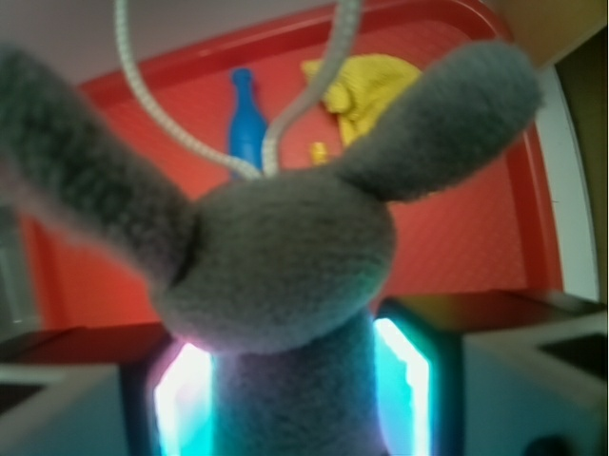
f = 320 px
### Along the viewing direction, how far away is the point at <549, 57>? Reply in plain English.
The point at <549, 57> appears at a camera distance of 192 mm.

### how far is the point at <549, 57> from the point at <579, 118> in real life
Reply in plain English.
The straight-line distance between the point at <579, 118> and the point at <549, 57> is 70 mm.

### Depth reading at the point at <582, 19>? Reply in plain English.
The depth at the point at <582, 19> is 151 mm.

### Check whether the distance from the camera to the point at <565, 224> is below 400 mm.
yes

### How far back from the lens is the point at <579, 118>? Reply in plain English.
The point at <579, 118> lies at roughly 226 mm from the camera.

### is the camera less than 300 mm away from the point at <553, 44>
yes

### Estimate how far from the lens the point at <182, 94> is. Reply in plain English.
The z-distance from the camera to the point at <182, 94> is 272 mm.

